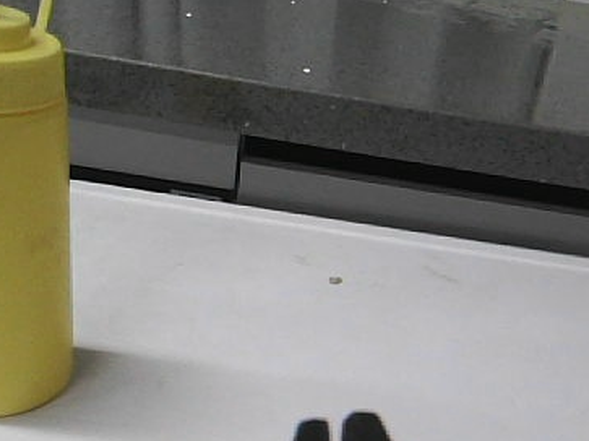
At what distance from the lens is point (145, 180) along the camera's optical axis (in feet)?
2.003

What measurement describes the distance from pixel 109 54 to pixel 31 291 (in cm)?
26.5

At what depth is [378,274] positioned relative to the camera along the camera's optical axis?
0.526 metres

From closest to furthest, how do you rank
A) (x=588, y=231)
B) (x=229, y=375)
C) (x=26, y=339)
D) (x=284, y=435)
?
(x=26, y=339) < (x=284, y=435) < (x=229, y=375) < (x=588, y=231)

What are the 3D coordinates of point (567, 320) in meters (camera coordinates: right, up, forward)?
(0.173, -0.063, 0.498)

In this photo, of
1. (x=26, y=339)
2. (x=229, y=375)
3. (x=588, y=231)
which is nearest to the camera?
(x=26, y=339)

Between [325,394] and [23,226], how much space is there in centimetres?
17.0

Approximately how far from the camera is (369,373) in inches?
16.73

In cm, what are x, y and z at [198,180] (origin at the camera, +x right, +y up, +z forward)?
(-7.1, 3.0, 60.6)

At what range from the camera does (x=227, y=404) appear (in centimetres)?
39.0

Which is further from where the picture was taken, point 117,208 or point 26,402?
point 117,208

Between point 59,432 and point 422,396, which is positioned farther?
point 422,396

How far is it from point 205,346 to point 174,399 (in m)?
0.049

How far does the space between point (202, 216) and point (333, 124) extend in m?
0.114

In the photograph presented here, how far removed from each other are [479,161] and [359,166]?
0.090 metres

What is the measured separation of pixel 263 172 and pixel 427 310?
174 mm

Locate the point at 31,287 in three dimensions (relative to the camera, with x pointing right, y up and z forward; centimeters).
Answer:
(-10.9, -2.8, 34.0)

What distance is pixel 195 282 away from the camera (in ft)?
1.609

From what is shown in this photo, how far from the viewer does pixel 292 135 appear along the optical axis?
56.2cm

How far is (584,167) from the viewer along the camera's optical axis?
54.6cm

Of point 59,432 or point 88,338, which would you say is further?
point 88,338

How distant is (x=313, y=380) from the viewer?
0.415m

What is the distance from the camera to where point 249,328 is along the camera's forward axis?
0.453 meters
